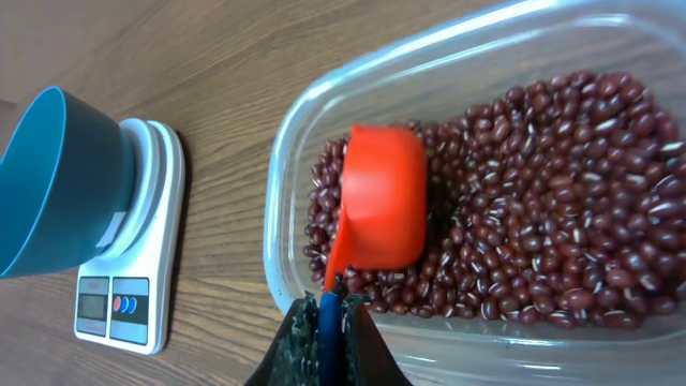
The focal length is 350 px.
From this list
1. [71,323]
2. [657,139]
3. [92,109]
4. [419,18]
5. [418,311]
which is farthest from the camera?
[71,323]

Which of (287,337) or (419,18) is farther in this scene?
(419,18)

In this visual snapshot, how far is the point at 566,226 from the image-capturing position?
123 millimetres

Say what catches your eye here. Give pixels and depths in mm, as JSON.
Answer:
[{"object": "beans", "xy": [536, 247], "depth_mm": 126}, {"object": "orange scoop", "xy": [383, 198], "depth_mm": 127}]

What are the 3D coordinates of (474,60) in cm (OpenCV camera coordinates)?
(5.3, -5.2, 13.8)

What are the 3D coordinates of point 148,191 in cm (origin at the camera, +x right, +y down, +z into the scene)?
(-16.7, 0.0, 30.1)

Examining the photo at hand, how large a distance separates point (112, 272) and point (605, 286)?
377 mm

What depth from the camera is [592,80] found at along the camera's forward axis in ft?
0.410

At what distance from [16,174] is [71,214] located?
0.501 ft

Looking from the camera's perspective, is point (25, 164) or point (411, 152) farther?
point (25, 164)

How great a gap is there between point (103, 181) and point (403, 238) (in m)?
0.258

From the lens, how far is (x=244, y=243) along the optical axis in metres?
0.269

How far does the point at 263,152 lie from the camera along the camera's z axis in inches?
11.10

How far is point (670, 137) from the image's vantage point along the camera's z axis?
0.351ft

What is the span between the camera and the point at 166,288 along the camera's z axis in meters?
0.297

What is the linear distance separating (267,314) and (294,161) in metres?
0.127

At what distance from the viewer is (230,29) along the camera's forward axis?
360 millimetres

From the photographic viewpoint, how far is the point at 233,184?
0.295m
